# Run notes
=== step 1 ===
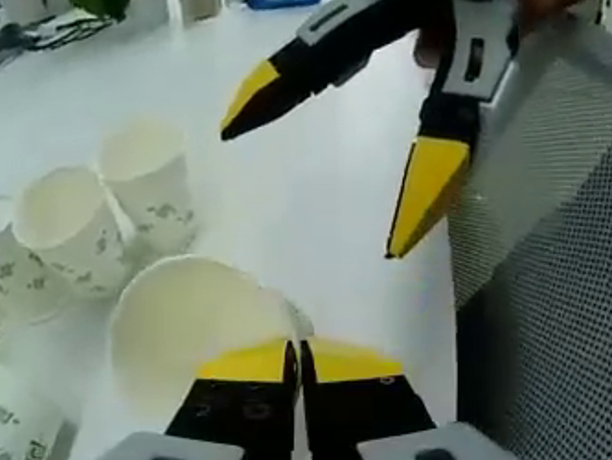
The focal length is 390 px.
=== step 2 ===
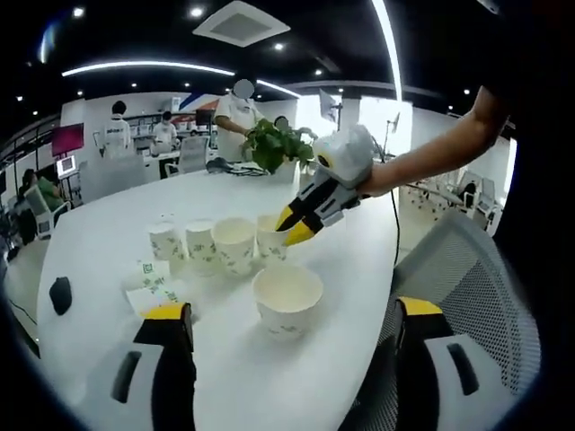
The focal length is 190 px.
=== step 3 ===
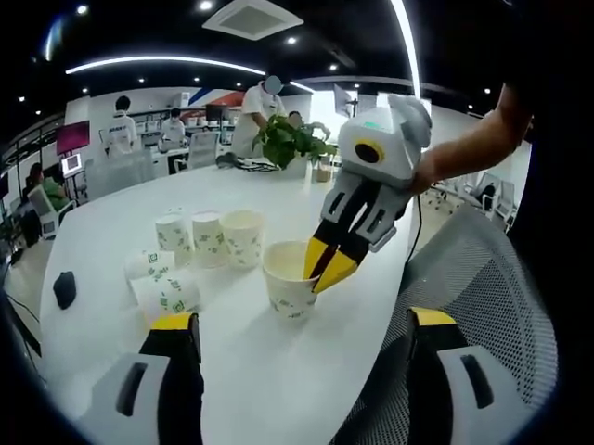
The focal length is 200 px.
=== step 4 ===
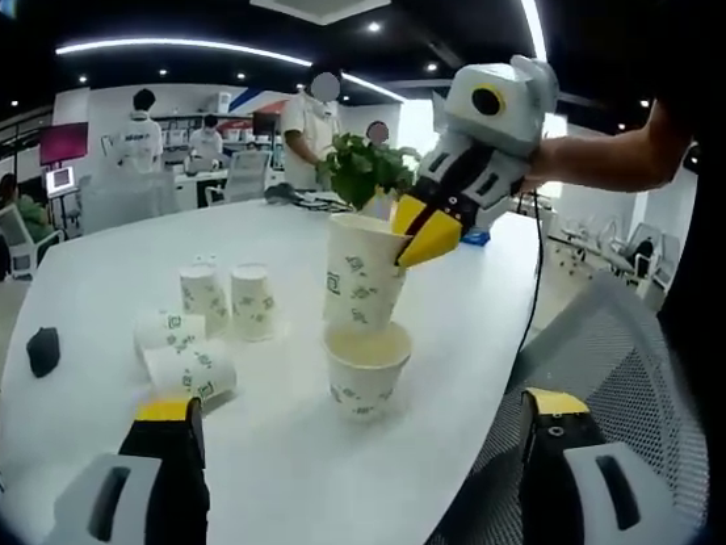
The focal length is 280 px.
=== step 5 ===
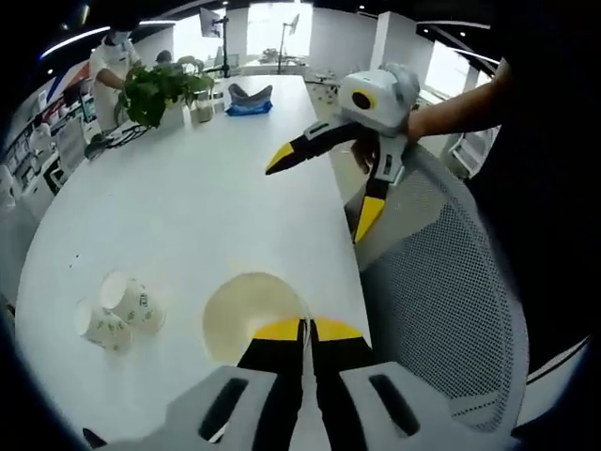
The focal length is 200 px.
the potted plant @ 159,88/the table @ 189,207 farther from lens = The potted plant.
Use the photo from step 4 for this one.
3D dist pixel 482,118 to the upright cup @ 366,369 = 0.206 metres.
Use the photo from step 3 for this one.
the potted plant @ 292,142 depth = 0.798 metres.
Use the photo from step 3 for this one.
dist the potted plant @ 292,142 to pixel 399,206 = 0.716 metres.
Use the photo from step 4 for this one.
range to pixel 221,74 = 3.903 metres.
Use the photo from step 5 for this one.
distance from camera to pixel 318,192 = 0.385 metres.
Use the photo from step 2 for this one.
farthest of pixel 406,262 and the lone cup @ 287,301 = Pixel 406,262.
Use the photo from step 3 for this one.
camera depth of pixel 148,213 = 0.481 metres.
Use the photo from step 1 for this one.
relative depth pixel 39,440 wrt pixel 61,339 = -0.083 metres.
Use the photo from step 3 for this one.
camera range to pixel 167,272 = 0.205 metres.
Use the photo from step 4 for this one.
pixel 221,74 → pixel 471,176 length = 6.041 metres.
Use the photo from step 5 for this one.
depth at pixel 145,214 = 0.311 metres.
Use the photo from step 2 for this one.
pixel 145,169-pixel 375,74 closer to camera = Pixel 145,169.
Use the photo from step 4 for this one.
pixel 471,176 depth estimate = 0.203 metres.
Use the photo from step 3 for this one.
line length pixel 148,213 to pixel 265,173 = 0.637 metres.
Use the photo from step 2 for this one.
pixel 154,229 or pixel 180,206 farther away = Pixel 180,206.
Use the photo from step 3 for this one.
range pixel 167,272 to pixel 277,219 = 0.329 metres.
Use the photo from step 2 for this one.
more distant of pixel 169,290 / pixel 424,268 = Pixel 424,268.
